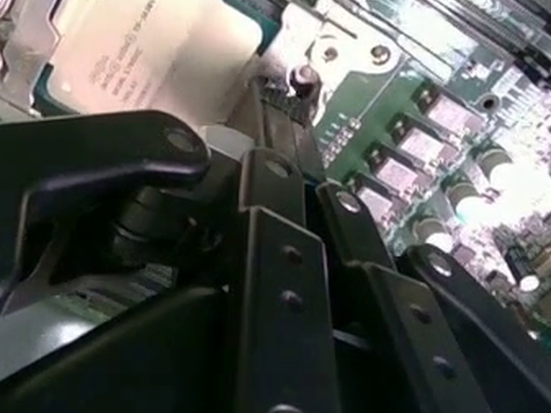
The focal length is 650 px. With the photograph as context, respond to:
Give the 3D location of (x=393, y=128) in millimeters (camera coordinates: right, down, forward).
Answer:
(30, -21, 171)

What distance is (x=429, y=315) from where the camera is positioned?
99mm

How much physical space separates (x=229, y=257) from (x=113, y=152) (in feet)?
0.083

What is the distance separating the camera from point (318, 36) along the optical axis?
149 millimetres

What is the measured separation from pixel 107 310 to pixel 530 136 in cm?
13.3

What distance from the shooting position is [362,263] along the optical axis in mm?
110

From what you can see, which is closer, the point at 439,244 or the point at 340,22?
the point at 340,22

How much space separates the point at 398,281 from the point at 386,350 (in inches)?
0.62

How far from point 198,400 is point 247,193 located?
45 mm

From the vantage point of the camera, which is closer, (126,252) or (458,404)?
(458,404)

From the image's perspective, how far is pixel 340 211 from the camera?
12.6 centimetres

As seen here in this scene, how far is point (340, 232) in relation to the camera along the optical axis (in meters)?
0.119

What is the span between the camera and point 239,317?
8.0 centimetres

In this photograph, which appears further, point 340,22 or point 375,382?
point 340,22

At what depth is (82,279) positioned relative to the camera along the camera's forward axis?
0.357 ft

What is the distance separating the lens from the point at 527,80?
166 mm

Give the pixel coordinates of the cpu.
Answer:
(151, 41)

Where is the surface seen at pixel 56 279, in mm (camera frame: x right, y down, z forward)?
(-36, 12, 105)
